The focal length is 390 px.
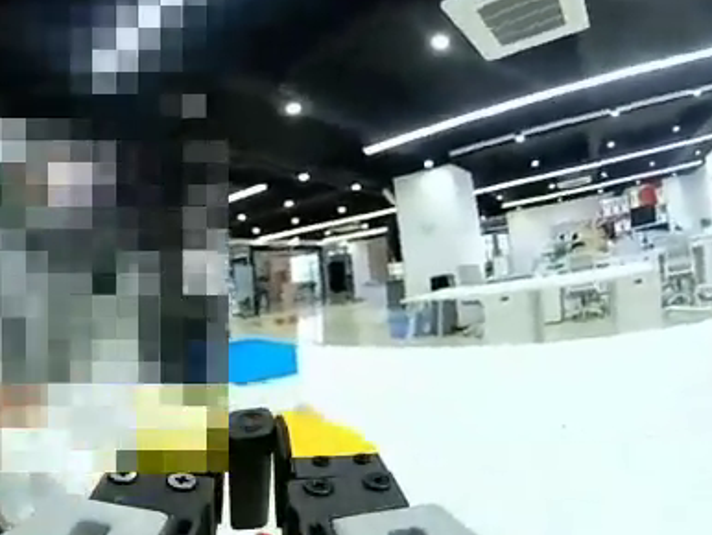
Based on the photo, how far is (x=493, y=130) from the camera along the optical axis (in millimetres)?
4695

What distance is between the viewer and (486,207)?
658.4 centimetres

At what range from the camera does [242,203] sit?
5.154 metres

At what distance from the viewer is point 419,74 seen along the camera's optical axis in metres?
3.173

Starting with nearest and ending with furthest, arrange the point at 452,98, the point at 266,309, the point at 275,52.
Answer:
1. the point at 275,52
2. the point at 452,98
3. the point at 266,309

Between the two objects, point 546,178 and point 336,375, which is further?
point 546,178

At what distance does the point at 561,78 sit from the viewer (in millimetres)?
3242

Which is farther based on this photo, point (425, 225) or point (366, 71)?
point (425, 225)

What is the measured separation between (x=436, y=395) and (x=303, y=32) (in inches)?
103.49

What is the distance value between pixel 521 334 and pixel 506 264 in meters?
2.961

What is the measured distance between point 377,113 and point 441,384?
3524mm

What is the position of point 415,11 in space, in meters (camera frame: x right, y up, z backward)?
(0.538, 1.771, -2.338)

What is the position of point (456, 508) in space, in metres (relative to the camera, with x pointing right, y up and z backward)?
(0.124, -0.256, -0.354)

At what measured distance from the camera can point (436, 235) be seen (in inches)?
223.69

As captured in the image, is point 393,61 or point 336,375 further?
point 393,61

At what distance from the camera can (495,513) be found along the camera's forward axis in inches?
12.95

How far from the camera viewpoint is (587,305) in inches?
192.71

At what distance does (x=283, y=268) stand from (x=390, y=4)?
3774 mm

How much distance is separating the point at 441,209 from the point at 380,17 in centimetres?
358.0

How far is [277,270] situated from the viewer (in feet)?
17.267

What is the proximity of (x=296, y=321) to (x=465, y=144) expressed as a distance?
3.400 meters

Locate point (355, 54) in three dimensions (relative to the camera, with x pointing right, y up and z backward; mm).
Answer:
(69, 1689, -2805)

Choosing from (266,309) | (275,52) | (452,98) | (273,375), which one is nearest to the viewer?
(273,375)
